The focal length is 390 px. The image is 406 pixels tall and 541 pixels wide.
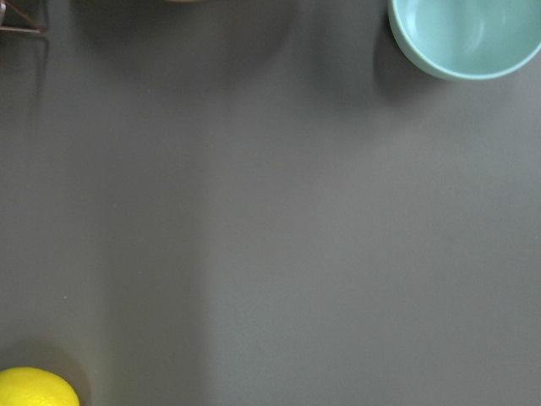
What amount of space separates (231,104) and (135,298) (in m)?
0.195

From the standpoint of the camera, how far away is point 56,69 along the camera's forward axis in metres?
0.345

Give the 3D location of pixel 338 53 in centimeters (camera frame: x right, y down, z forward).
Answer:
(6.0, -13.3, 35.2)

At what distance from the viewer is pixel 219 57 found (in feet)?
1.146

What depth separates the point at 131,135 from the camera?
0.349 metres

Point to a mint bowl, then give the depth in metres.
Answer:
(464, 38), 0.348 metres

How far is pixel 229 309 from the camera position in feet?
1.174

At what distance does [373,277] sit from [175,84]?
251 millimetres

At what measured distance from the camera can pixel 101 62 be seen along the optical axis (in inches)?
13.64

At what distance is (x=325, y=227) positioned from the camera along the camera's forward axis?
35.8 centimetres

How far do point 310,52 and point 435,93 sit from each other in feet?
0.393

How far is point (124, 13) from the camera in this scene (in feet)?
1.133

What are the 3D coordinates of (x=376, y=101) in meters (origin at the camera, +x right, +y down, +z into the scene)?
(0.095, -0.091, 0.355)

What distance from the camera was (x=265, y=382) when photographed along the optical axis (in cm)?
36.1

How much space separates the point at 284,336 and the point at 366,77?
24.8 centimetres
